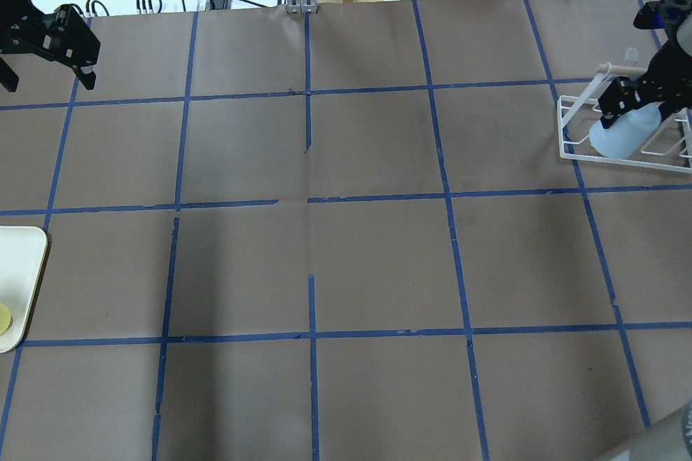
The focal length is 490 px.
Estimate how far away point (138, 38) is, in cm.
107.3
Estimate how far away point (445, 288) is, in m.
0.805
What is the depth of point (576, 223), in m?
0.837
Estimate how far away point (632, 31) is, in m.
0.994
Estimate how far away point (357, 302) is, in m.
0.803
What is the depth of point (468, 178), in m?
0.885
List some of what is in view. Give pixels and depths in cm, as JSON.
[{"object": "cream plastic tray", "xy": [4, 262], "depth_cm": 86.5}]
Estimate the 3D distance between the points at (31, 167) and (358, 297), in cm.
67.1
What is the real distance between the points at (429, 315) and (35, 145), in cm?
80.9
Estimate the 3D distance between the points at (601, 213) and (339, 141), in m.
0.475
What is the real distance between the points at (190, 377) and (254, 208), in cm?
30.2
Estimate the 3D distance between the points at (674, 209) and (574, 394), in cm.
37.6
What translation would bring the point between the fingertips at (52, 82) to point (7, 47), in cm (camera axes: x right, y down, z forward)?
-0.9, -1.7, -7.1
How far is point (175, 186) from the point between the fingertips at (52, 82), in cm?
36.8
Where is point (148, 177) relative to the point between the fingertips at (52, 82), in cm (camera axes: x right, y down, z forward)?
-0.2, 8.7, 36.2
